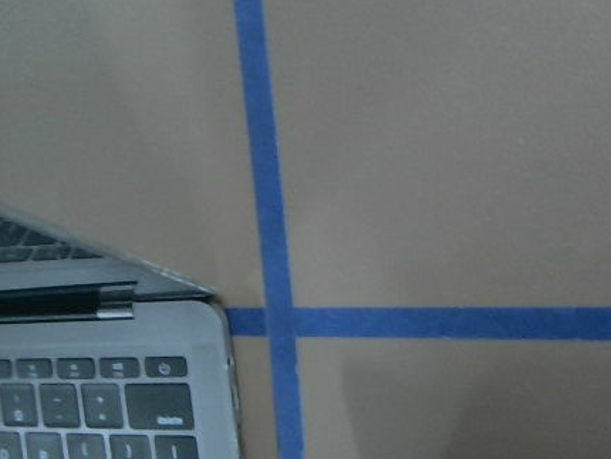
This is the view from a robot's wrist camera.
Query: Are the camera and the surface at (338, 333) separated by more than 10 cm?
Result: yes
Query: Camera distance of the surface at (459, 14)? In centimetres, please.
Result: Looks like 19.1 cm.
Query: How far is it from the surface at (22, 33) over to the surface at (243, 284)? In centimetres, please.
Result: About 12.5 cm.
